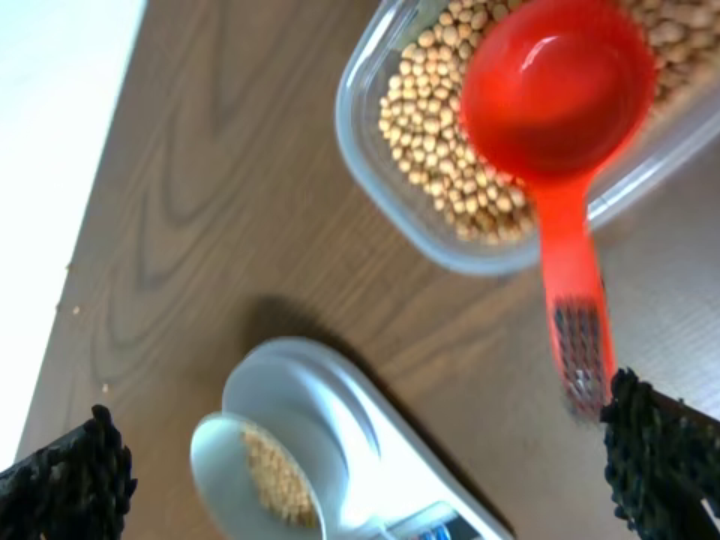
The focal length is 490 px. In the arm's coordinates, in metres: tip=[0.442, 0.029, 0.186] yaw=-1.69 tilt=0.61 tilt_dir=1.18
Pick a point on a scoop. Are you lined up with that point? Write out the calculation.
Scoop: at (558, 80)
Where the gripper would land if it went straight down: (562, 250)
Gap right in the image ≈ 0.003 m
Gap up in the image ≈ 0.078 m
Image right, in the arm's axes = (cos(yaw), sin(yaw)) = (cos(-1.69), sin(-1.69)) = (-0.119, -0.993)
Image up, in the arm's axes = (-sin(yaw), cos(yaw)) = (0.993, -0.119)
Move = gap right * image right + gap up * image up = 0.003 * (-0.119, -0.993) + 0.078 * (0.993, -0.119) = (0.077, -0.012) m
New position = tip + move = (0.442, 0.029) + (0.077, -0.012) = (0.519, 0.017) m
Distance to move = sqrt(0.077^2 + (-0.012)^2) = 0.078 m
Lined up (within 0.02 m)? 0.078 >= 0.02, so no
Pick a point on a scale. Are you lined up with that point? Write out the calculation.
Scale: at (408, 503)
Where the gripper would land if it went straight down: (562, 250)
Gap right in the image ≈ -0.074 m
Gap up in the image ≈ -0.183 m
Image right, in the arm's axes = (cos(yaw), sin(yaw)) = (cos(-1.69), sin(-1.69)) = (-0.119, -0.993)
Image up, in the arm's axes = (-sin(yaw), cos(yaw)) = (0.993, -0.119)
Move = gap right * image right + gap up * image up = -0.074 * (-0.119, -0.993) + (-0.183) * (0.993, -0.119) = (-0.173, 0.095) m
New position = tip + move = (0.442, 0.029) + (-0.173, 0.095) = (0.269, 0.124) m
Distance to move = sqrt((-0.173)^2 + 0.095^2) = 0.197 m
Lined up (within 0.02 m)? 0.197 >= 0.02, so no
